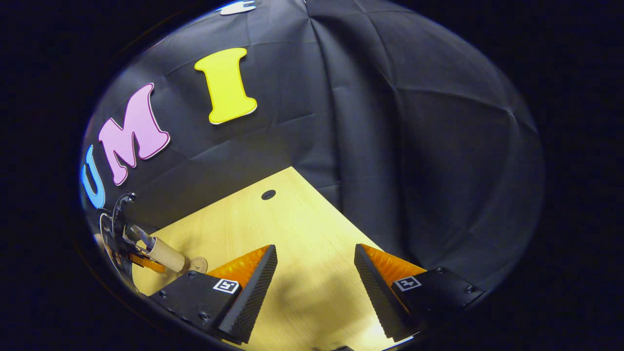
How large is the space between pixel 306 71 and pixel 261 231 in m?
0.583

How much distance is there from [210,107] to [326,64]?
416 millimetres

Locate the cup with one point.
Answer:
(163, 253)

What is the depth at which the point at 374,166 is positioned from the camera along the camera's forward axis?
514 mm

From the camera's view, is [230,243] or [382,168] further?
[382,168]

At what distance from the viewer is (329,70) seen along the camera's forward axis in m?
0.399

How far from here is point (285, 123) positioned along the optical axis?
52.2 centimetres

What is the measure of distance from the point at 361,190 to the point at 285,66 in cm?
59.1

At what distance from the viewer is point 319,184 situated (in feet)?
2.367

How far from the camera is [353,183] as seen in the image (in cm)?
60.4

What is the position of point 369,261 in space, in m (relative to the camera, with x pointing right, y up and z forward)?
(0.047, -0.070, 0.103)

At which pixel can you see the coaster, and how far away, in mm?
[198,264], 296 mm

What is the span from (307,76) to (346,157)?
36.4 cm

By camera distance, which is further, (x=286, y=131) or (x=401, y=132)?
(x=286, y=131)

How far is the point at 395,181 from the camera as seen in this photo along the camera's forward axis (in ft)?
1.629

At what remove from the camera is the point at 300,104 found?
0.491 metres

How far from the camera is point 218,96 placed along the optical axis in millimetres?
354

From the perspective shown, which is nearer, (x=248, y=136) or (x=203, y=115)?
(x=203, y=115)

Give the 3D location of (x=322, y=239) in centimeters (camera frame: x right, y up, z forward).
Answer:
(2.8, -13.6, 31.0)
